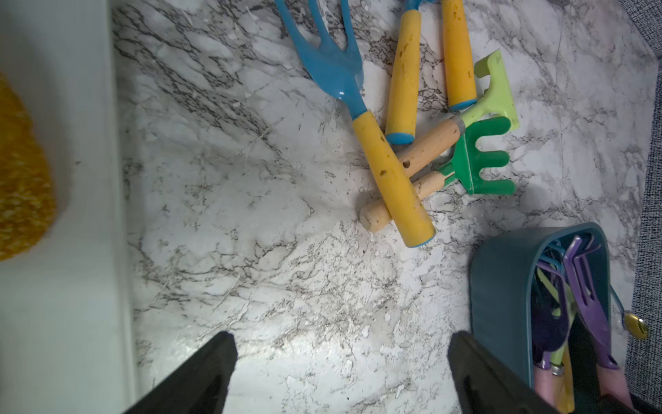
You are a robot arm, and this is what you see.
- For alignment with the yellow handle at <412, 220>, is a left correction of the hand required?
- no
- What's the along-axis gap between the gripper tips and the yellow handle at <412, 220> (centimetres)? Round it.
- approx. 9 centimetres
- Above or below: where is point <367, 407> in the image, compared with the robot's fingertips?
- below
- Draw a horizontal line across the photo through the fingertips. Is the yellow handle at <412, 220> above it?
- yes
